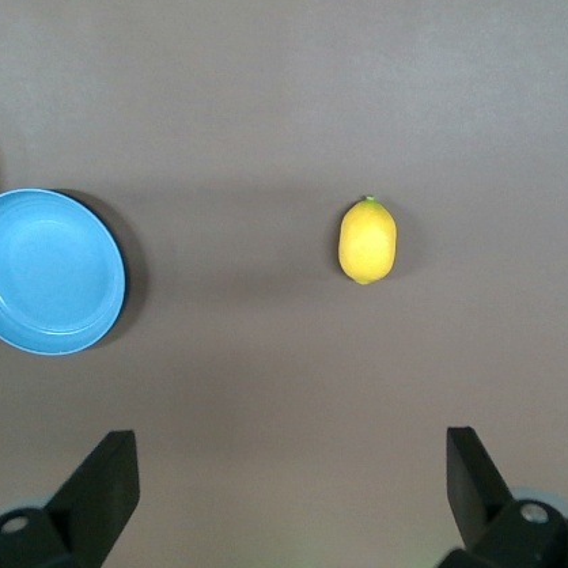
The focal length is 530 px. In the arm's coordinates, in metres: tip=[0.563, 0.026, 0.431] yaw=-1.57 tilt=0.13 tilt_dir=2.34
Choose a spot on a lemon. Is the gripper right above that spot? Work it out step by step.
Lemon: at (368, 228)
Spot straight below the gripper: (346, 227)
Gap right in the image ≈ 0.022 m
Gap up in the image ≈ 0.000 m
Image right, in the arm's axes = (cos(yaw), sin(yaw)) = (cos(-1.57), sin(-1.57)) = (0.001, -1.000)
Image up, in the arm's axes = (-sin(yaw), cos(yaw)) = (1.000, 0.001)
Move = gap right * image right + gap up * image up = 0.022 * (0.001, -1.000) + 0.000 * (1.000, 0.001) = (0.000, -0.022) m
New position = tip + move = (0.563, 0.026) + (0.000, -0.022) = (0.563, 0.004) m
Length of the move = sqrt(0.000^2 + (-0.022)^2) = 0.022 m
Lined up (within 0.02 m)? 0.022 >= 0.02, so no
